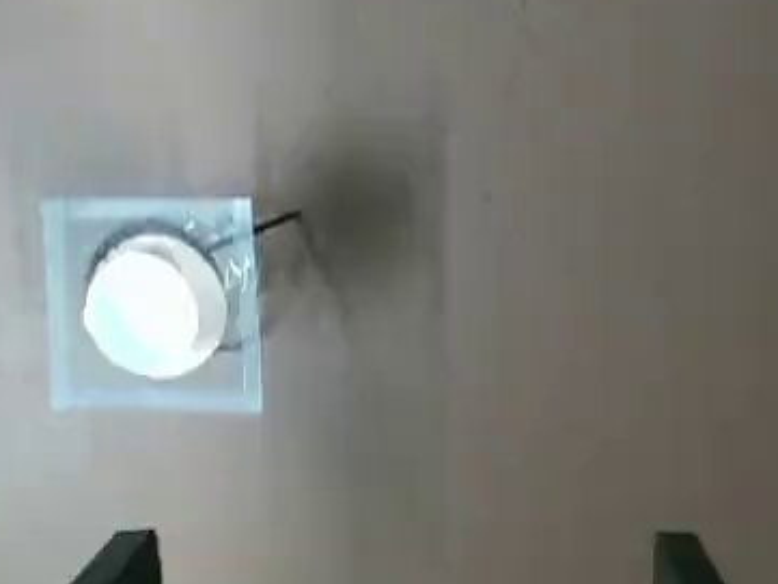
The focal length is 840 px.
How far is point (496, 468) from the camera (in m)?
0.622
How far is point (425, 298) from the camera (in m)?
0.608
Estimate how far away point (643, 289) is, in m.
0.599
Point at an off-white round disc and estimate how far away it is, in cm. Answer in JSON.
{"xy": [158, 298], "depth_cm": 46.3}
